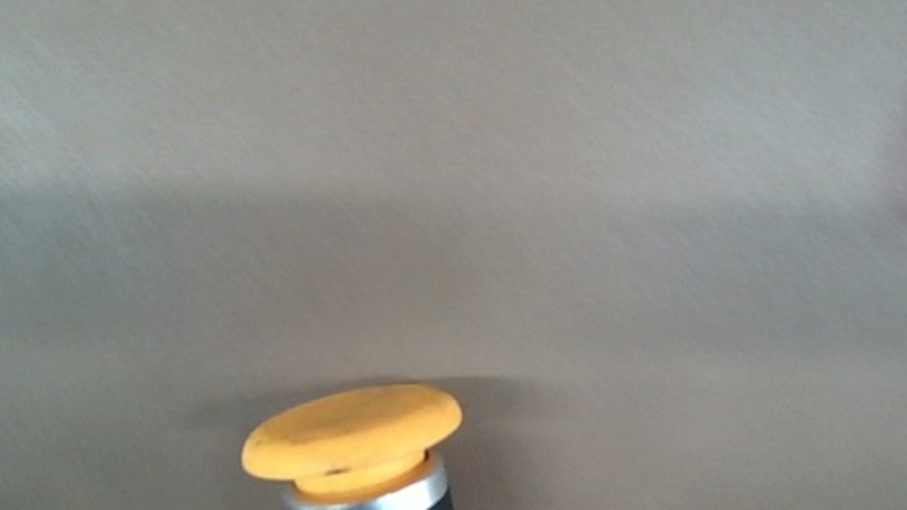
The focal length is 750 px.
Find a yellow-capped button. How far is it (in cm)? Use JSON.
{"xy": [354, 435], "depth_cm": 11.9}
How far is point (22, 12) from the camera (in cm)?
14.4
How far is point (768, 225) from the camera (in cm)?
15.1
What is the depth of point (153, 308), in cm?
15.4
